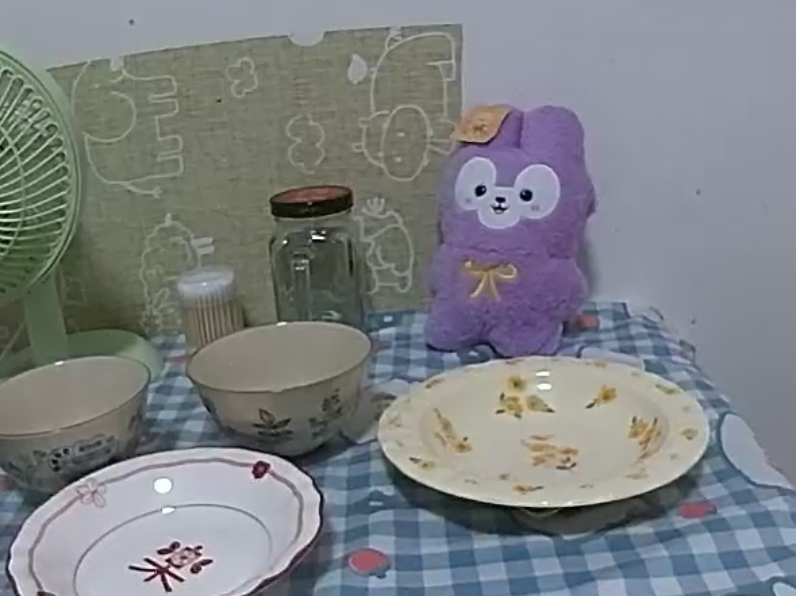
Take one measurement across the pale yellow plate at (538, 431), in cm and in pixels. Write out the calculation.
Actual size ≈ 20.4 cm
Opposite edges: (377, 433), (707, 433)
Size in pixels = 707 − 377 = 330 px
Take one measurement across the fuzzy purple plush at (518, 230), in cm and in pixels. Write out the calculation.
Actual size ≈ 11.9 cm
Opposite edges: (441, 224), (581, 235)
Size in pixels = √((581 − 441)² + (235 − 224)²) = 140 px
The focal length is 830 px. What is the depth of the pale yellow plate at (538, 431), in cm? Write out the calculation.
Depth = focal length × actual size ÷ size in pixels = 830 × 20.4 ÷ 330 = 51.3 cm
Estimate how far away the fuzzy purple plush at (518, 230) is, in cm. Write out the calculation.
Depth = focal length × actual size ÷ size in pixels = 830 × 11.9 ÷ 140 = 70.5 cm
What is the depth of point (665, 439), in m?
0.497
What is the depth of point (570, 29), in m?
0.701
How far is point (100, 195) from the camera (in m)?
0.740
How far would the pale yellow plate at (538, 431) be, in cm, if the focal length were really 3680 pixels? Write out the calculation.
Depth = focal length × actual size ÷ size in pixels = 3680 × 20.4 ÷ 330 = 227.5 cm
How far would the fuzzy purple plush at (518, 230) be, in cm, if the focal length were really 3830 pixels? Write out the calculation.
Depth = focal length × actual size ÷ size in pixels = 3830 × 11.9 ÷ 140 = 325.6 cm
